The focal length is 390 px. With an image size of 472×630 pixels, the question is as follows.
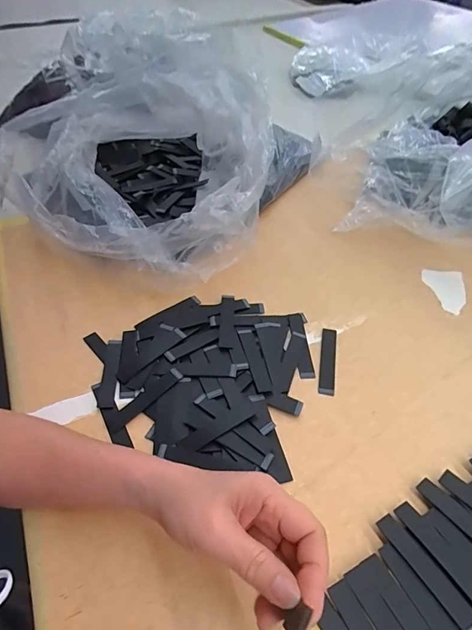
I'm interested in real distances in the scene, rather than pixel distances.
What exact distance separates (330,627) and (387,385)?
236mm

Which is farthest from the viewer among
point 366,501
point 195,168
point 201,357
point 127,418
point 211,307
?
point 195,168

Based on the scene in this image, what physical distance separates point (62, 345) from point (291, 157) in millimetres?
495

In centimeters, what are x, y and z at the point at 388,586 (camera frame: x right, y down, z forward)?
(11.9, 21.3, 29.8)

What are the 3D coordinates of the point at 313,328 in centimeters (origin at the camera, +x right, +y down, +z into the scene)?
(9.5, 1.8, 48.6)

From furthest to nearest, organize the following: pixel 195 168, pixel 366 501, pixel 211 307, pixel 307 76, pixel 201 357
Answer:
pixel 307 76 > pixel 195 168 > pixel 211 307 > pixel 201 357 > pixel 366 501

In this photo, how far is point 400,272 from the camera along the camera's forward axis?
556 millimetres

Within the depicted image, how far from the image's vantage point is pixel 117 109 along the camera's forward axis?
623 mm

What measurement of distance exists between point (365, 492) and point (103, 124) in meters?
0.623

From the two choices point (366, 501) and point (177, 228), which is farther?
point (177, 228)

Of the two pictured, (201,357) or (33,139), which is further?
(33,139)

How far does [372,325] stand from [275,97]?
122.1 centimetres

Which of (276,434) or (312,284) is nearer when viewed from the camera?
(276,434)

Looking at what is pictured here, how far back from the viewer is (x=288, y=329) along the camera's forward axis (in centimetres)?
47.7

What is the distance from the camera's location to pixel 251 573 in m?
0.228

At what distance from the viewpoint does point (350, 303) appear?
51.3cm

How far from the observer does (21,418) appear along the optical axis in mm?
320

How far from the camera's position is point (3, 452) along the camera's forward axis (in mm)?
294

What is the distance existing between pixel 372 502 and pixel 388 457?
5.0cm

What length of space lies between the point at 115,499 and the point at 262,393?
0.604 ft

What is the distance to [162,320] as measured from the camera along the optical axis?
479 mm

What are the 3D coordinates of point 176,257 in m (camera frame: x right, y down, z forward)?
(-0.076, -0.072, 0.489)

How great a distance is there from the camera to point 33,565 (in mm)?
292
